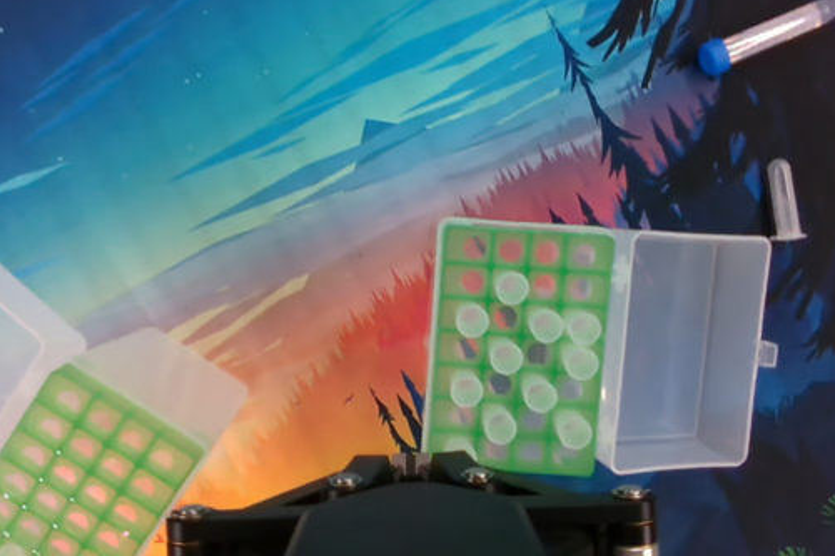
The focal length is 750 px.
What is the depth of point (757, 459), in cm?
52.1
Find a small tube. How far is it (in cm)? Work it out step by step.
Position in the image: (782, 182)
Edge pixels: (772, 160), (789, 240)
Size in pixels = √((789 - 772)² + (240 - 160)²) = 82 px
Real size ≈ 5.3 cm
Depth = focal length · real size / size in pixels = 750 · 5.3 / 82 = 48.5 cm
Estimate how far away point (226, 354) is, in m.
0.506
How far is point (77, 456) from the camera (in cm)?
37.4
